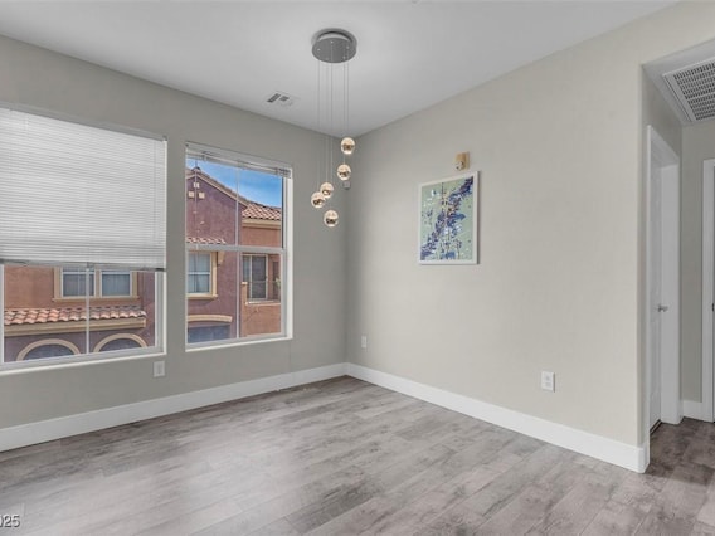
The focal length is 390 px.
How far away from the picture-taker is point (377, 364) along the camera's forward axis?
436cm

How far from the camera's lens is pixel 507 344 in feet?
10.4

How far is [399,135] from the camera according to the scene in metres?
4.13

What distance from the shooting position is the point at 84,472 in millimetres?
2373

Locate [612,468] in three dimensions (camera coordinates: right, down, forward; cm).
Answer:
(163, 128, 251)

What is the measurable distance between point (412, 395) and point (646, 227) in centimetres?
245

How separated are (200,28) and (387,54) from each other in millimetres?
1302

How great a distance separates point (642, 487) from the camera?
2.30 metres

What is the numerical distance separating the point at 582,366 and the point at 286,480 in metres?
2.13

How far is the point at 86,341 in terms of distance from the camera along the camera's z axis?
306cm

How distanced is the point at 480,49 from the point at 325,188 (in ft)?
4.98

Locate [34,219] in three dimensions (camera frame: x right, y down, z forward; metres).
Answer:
(-2.35, -0.35, 2.78)

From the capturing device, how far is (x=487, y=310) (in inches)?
130

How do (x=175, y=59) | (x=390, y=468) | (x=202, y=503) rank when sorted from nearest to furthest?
(x=202, y=503), (x=390, y=468), (x=175, y=59)

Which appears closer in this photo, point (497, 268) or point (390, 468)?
point (390, 468)

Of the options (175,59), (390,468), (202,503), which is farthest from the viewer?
(175,59)

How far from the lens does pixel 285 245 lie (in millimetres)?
4284

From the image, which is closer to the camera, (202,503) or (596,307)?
(202,503)

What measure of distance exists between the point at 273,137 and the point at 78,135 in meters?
1.73

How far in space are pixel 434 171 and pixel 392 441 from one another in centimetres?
244

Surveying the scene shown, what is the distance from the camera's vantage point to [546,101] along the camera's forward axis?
2946mm

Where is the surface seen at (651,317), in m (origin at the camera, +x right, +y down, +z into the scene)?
(2.25, 0.38, 3.01)

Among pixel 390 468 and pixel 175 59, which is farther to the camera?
pixel 175 59
